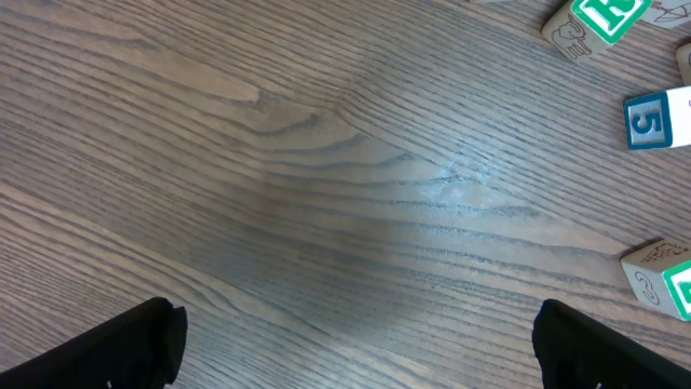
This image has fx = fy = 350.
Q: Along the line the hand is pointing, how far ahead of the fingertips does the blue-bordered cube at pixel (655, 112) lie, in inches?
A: 4.6 inches
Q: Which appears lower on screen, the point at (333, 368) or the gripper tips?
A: The point at (333, 368)
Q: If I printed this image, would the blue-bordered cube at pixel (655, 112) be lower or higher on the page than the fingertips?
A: Higher
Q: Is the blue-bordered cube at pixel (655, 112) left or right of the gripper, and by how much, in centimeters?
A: Right: 16.6 centimeters
